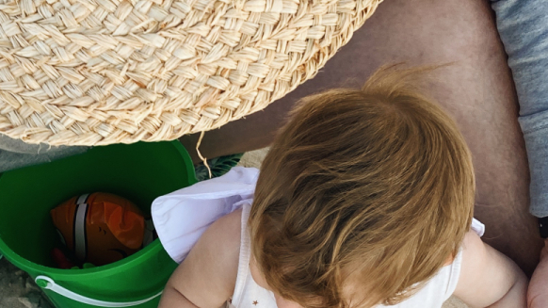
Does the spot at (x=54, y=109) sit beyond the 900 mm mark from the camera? No.
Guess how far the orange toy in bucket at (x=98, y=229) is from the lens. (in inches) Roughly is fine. 40 in.
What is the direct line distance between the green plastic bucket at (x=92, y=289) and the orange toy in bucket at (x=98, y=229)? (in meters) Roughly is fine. 0.09 m.
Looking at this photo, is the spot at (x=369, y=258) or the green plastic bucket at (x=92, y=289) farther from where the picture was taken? The green plastic bucket at (x=92, y=289).
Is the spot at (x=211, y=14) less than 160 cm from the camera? Yes.
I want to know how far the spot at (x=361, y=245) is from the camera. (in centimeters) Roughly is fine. 78 cm.
